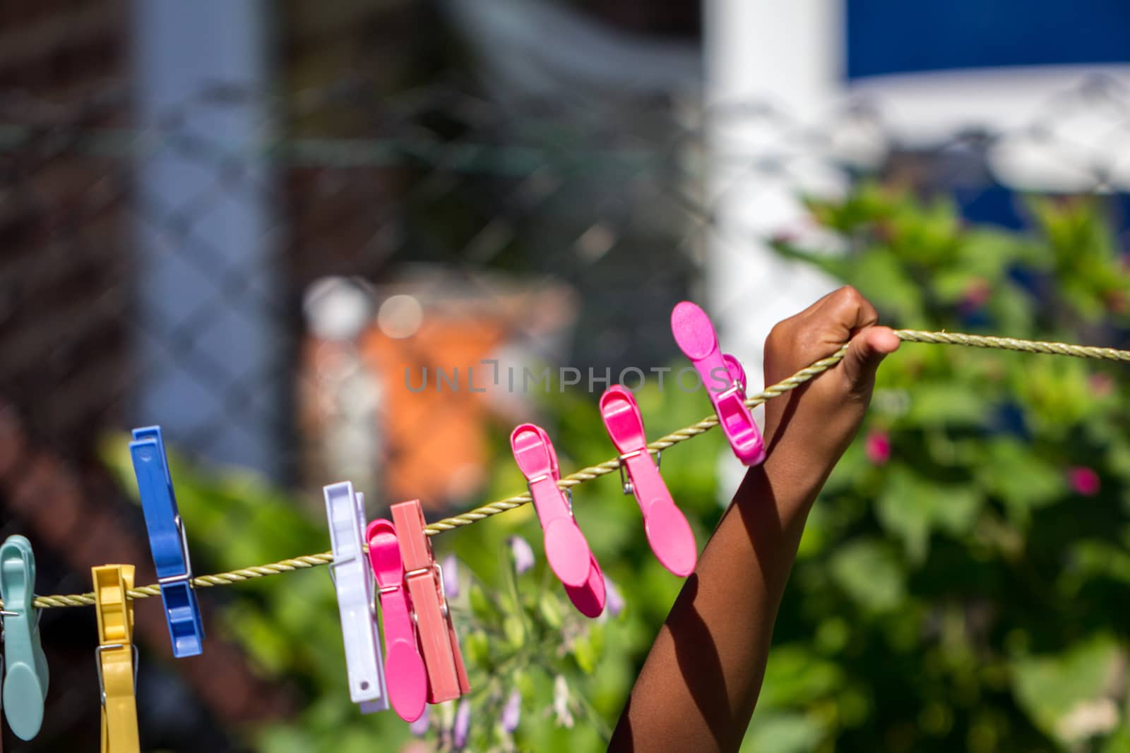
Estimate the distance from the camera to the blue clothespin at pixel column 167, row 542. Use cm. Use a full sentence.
The blue clothespin at pixel column 167, row 542 appears at a camera distance of 51.4 centimetres.
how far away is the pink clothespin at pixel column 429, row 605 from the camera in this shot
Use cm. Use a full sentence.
Measured from the camera, the pink clothespin at pixel column 429, row 605 is 51.5 centimetres away.
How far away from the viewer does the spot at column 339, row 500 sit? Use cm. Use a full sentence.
Relative to the camera, the spot at column 339, row 500 sits at a depth of 52.1 centimetres.
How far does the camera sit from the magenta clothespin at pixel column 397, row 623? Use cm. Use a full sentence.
From where the picture was taken, the magenta clothespin at pixel column 397, row 623 is about 51.2 centimetres away.
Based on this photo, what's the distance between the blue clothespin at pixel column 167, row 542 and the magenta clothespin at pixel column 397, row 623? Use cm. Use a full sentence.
The vector from the blue clothespin at pixel column 167, row 542 to the magenta clothespin at pixel column 397, row 623 has a length of 8.3 centimetres.
